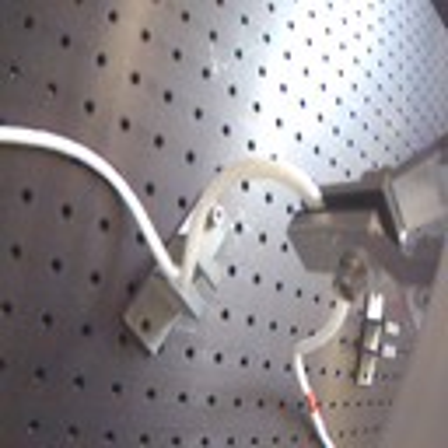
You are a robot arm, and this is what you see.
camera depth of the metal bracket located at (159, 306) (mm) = 232
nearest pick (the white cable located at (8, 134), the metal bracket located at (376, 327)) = white cable
